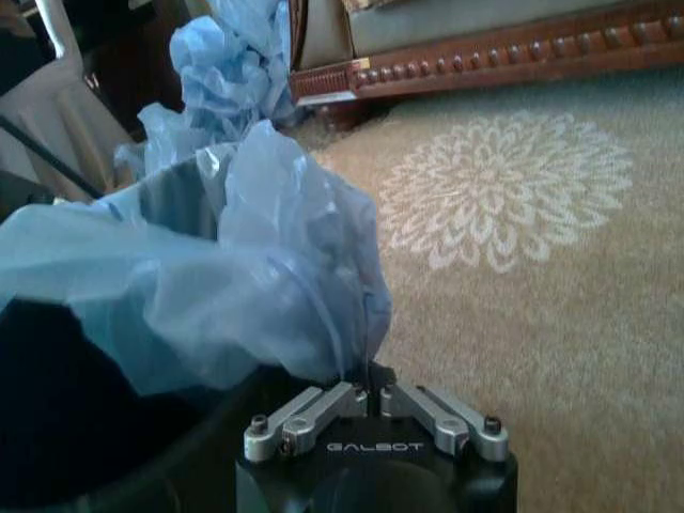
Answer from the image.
Q1. depth from camera for the spot at [547, 335]
Give it in centimeters. Format: JSON
A1. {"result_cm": 42.5}

Q2. Please determine whether the spot at [487, 280] is closer to the camera than the spot at [636, 431]. Format: JSON
A2. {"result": false}

Q3. Compute the depth of the spot at [622, 185] in camera coordinates. Give it in centimeters. Format: JSON
A3. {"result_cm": 54.6}

Q4. Which one is closer to the lens, the spot at [534, 324] or the spot at [455, 231], in this image? Format: JSON
A4. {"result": "spot at [534, 324]"}

Q5. Please report the distance between the lens and the spot at [254, 80]. Give it in centimeters. Format: JSON
A5. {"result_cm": 123.9}

